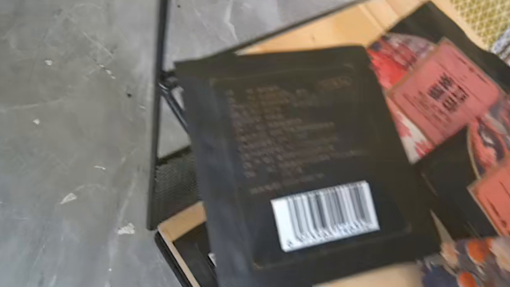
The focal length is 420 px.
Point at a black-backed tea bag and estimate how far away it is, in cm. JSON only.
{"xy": [307, 185], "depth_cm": 14.6}
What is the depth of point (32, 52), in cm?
32.0
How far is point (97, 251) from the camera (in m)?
0.28
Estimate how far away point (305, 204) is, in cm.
14.3
